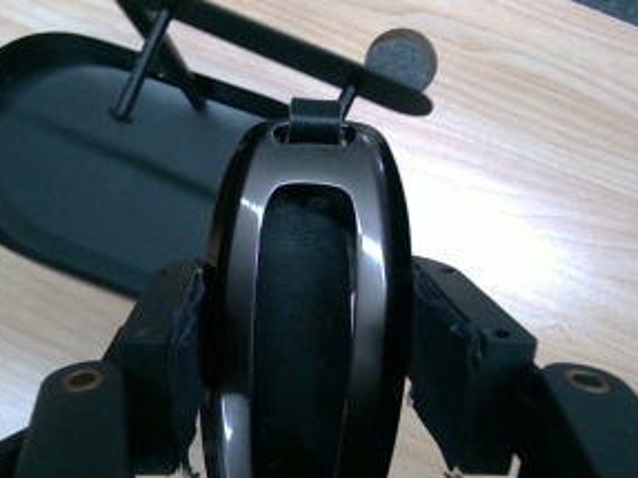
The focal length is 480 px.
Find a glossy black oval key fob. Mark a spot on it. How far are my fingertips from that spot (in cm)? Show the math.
Where the fingertips would meet: pixel (297, 303), depth ~ 11.2 cm
Glossy black oval key fob: pixel (301, 323), depth ~ 9.3 cm
Forward = object depth - fingertip depth = 9.3 - 11.2 = -1.9 cm
Right of the fingertips ~ -0.1 cm
Down from the fingertips ~ 0.2 cm
Distance = sqrt(forward**2 + right**2 + down**2) = sqrt((-1.9)**2 + (-0.1)**2 + 0.2**2) = 1.9 cm
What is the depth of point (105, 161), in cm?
34.5
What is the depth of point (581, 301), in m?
0.33
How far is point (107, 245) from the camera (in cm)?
34.5
